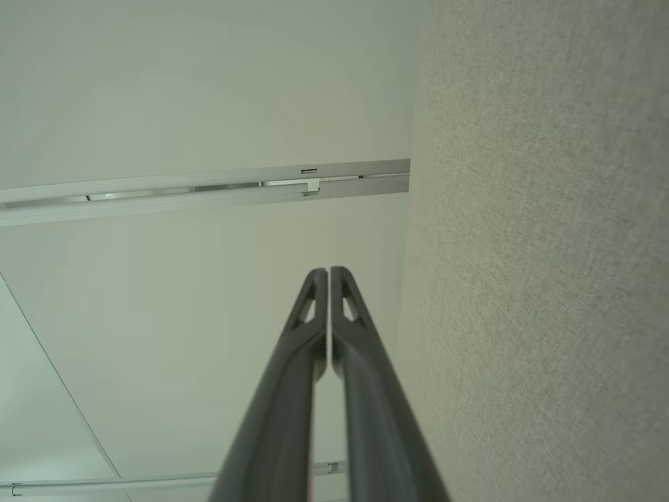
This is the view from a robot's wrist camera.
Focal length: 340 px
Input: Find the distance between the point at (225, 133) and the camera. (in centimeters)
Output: 61.5
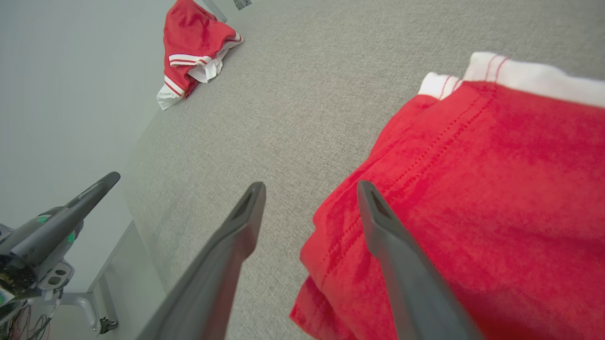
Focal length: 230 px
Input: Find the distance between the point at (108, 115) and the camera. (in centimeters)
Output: 64.1
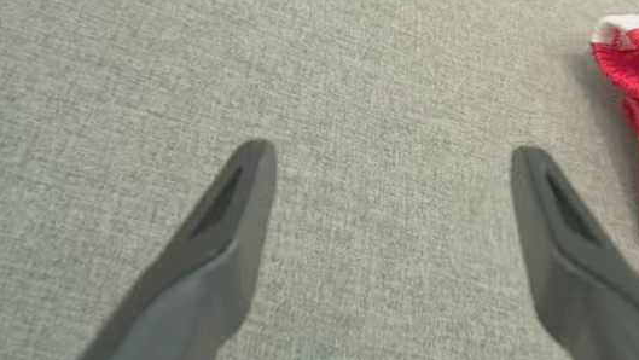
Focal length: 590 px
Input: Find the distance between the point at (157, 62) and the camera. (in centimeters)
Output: 16.7
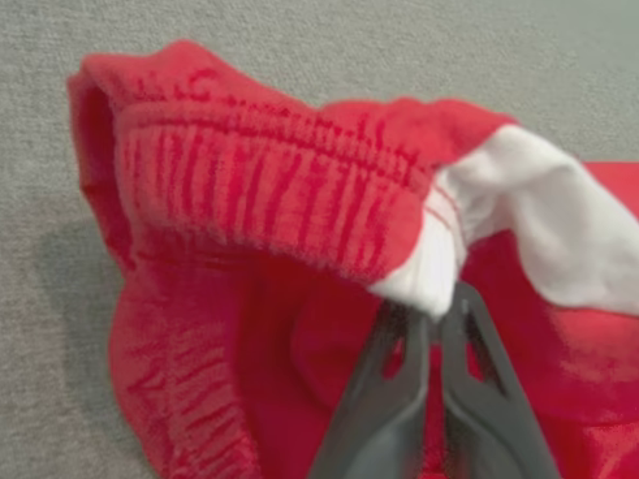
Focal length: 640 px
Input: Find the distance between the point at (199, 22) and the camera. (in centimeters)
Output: 21.2
